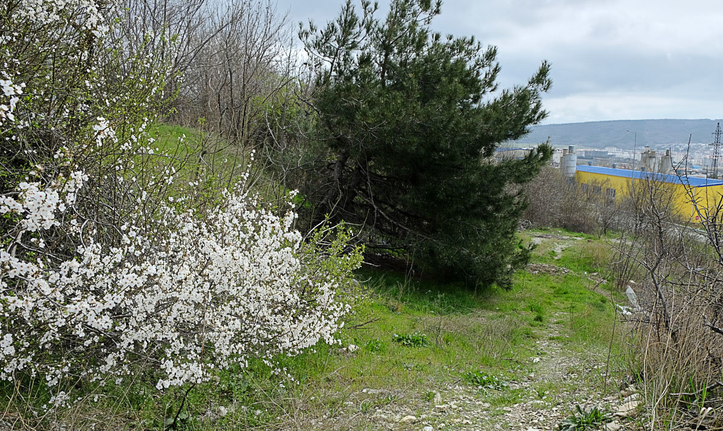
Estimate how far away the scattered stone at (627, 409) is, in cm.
351.2
